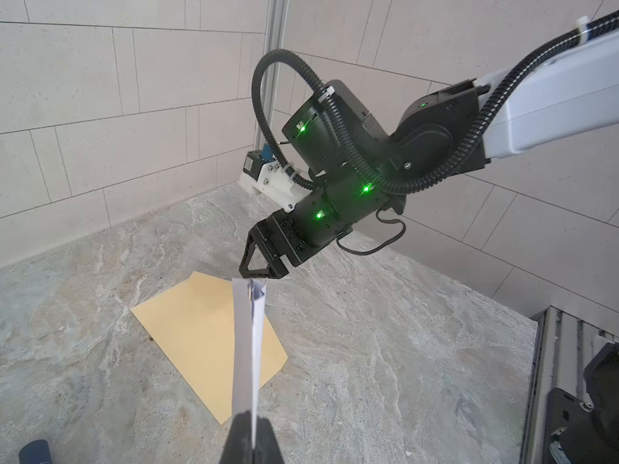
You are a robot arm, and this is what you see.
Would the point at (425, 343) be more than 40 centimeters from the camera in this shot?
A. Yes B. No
A
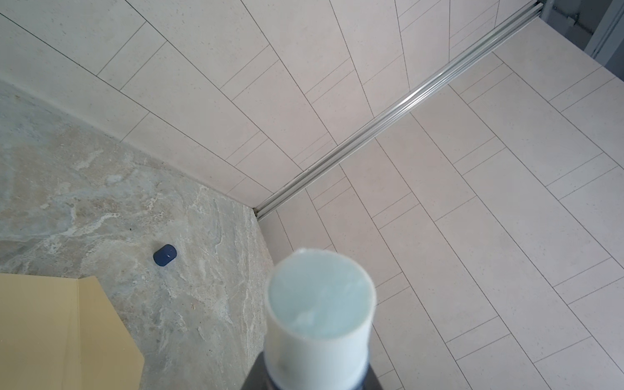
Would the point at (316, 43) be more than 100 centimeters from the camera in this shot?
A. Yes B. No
B
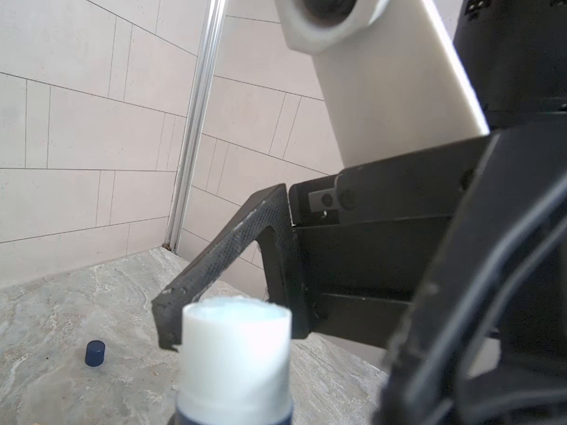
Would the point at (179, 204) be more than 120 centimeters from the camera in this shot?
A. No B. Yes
A
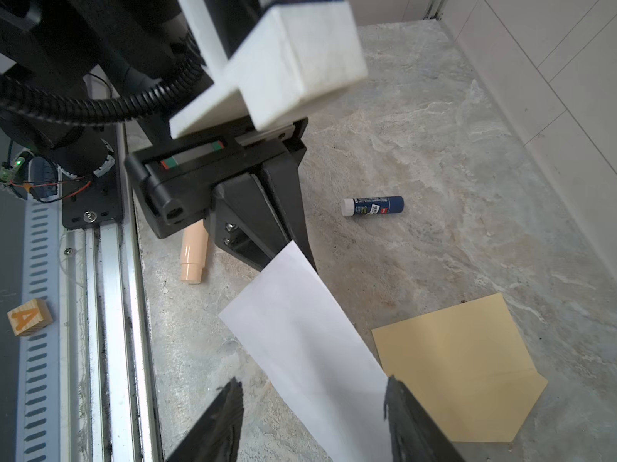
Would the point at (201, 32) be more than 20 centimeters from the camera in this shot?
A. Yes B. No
B
